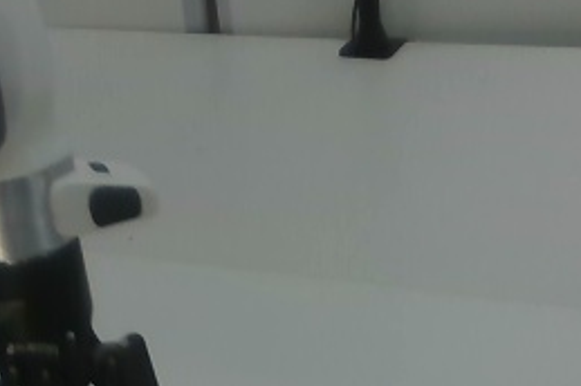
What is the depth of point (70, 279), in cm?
81.4
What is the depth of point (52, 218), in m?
0.787
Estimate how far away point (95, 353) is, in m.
0.828
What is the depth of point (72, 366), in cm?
83.3
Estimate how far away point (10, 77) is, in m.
0.749
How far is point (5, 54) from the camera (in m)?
0.745
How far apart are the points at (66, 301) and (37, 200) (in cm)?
6.8
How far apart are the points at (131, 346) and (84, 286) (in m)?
0.047
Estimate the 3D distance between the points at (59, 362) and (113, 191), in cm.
11.3
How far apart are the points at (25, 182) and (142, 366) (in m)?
0.136
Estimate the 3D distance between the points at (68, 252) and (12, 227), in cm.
4.9
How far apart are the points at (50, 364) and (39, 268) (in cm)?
6.8
